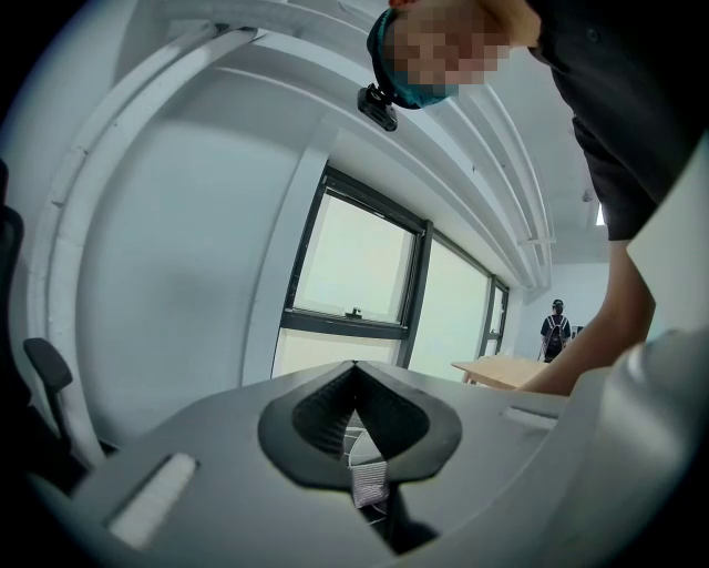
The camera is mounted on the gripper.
**I'd like to know the distance between pixel <242, 233> and pixel <299, 353>. (Unit: inches) No need to be exact. Tell me briefly.**
Straight line: 28 inches.

**distance camera pixel <484, 342>
(Unit: inches) No need to be exact. Tell me briefly.**
76 inches or so.

**please estimate depth for pixel <271, 141>
(Unit: inches) No need to be exact. Tell me briefly.**
Somewhere near 19 inches.

**What's the depth to pixel <242, 233>? (Unit: inches) No need to be exact. Tell me briefly.**
The depth is 18 inches.

**the depth at pixel <428, 230>? (Unit: inches) No need to be exact. Tell me briefly.**
It's roughly 49 inches from the lens.

**Find the depth of pixel <366, 274>. (Unit: inches) No need to be exact. Tell me briefly.**
43 inches or so.

